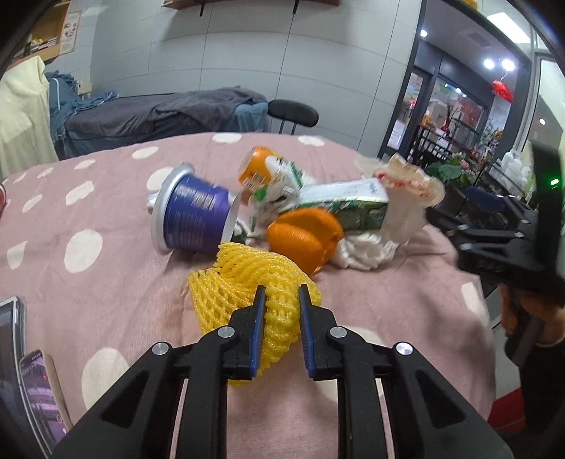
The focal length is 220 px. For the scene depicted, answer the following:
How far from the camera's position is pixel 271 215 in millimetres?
233

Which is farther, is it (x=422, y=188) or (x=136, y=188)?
(x=136, y=188)

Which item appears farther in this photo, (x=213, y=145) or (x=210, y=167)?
(x=213, y=145)

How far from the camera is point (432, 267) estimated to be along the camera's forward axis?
23.4 centimetres

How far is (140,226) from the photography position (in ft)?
0.767

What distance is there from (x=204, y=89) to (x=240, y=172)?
4.793ft

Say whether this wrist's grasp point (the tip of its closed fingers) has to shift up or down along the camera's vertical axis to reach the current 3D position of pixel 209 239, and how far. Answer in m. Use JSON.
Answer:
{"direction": "up", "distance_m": 0.033}

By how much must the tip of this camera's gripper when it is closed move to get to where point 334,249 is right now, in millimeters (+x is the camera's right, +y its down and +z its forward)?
(51, -23, 83)

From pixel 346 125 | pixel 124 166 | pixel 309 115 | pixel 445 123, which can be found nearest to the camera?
pixel 124 166

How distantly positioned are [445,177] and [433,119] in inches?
104.24

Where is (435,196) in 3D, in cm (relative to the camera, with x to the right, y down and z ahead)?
(16.3, -4.3, 18.8)

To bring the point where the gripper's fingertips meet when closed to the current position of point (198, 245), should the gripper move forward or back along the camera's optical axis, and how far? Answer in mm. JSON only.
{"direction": "forward", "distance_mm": 46}

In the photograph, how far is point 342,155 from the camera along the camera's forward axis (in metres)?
0.447

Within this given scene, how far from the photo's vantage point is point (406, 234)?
25.0cm

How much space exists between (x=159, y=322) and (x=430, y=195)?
28.5cm

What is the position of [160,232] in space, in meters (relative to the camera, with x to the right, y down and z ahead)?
(-0.104, -0.004, 0.163)

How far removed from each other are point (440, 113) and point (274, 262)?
15.928ft

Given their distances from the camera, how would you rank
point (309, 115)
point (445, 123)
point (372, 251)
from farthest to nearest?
point (445, 123) → point (309, 115) → point (372, 251)

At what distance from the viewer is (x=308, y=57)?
96.0cm

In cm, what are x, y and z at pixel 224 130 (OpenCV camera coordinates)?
(-24.2, -44.2, 79.4)

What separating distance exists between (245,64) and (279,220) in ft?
4.655

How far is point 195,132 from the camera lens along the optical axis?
2.431ft

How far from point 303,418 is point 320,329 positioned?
0.092m

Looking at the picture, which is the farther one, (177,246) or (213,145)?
(213,145)

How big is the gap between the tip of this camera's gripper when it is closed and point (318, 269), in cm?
9.3

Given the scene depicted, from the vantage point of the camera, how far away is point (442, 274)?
0.737 feet

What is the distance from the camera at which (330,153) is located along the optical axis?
44.0 cm
